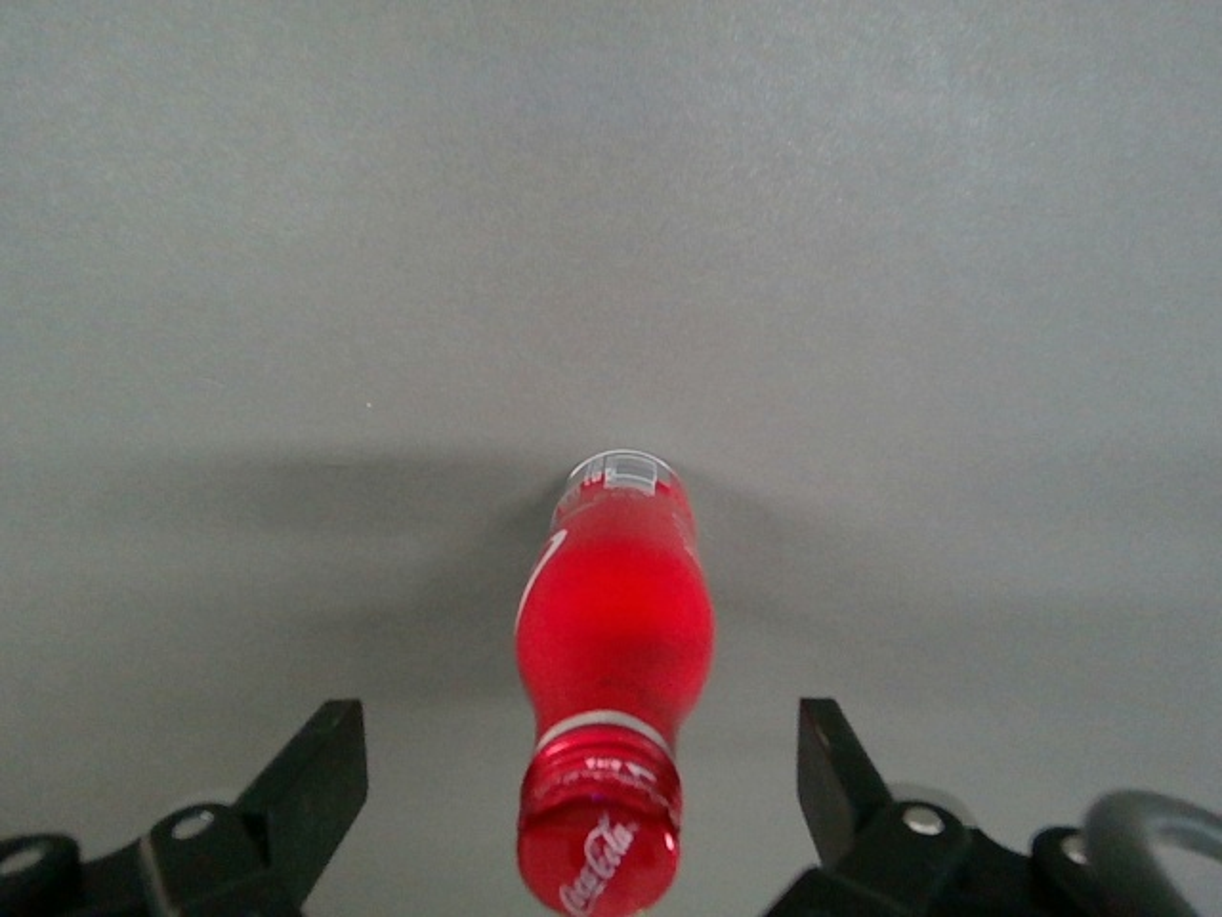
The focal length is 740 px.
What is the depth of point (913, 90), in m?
0.26
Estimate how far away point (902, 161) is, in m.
0.27
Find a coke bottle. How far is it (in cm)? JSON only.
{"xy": [611, 650], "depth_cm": 15.0}
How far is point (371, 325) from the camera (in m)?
0.28
